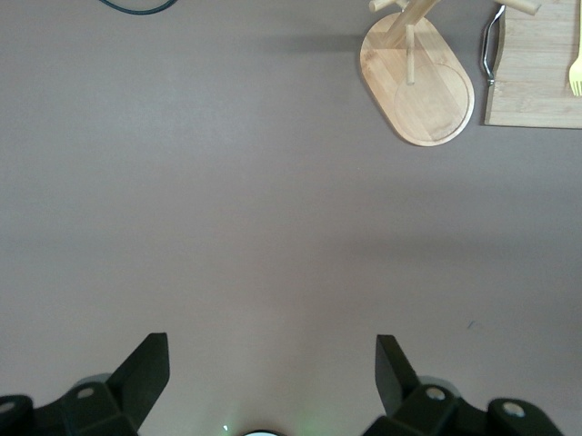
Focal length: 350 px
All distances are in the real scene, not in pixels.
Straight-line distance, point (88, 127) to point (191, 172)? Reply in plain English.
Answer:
I'd say 18.7 cm.
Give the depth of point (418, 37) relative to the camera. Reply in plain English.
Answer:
Roughly 54.3 cm.
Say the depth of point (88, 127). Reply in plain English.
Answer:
59.0 cm, roughly.
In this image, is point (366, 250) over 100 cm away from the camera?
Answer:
No
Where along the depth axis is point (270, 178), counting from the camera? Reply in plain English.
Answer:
60.1 cm.
